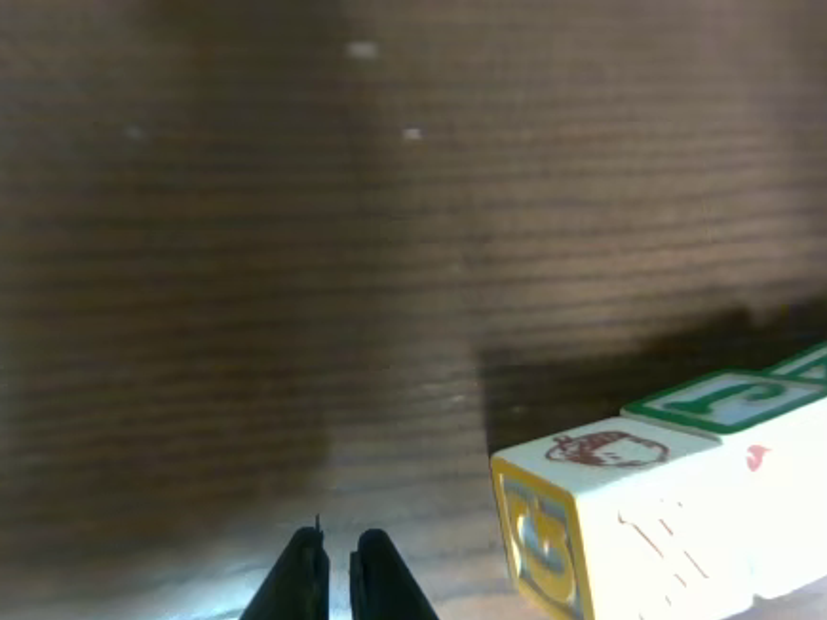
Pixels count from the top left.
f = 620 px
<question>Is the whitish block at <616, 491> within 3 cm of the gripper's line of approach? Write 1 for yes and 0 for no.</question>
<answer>0</answer>
